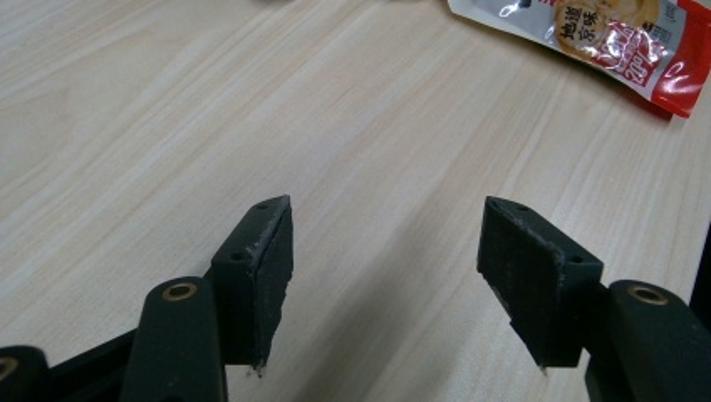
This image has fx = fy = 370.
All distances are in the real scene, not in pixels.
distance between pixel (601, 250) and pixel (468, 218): 5.6 centimetres.
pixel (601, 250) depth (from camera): 14.8 centimetres.
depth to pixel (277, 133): 15.4 centimetres.
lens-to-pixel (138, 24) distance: 17.0 centimetres.
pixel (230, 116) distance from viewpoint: 15.5 centimetres.
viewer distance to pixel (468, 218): 14.8 centimetres.
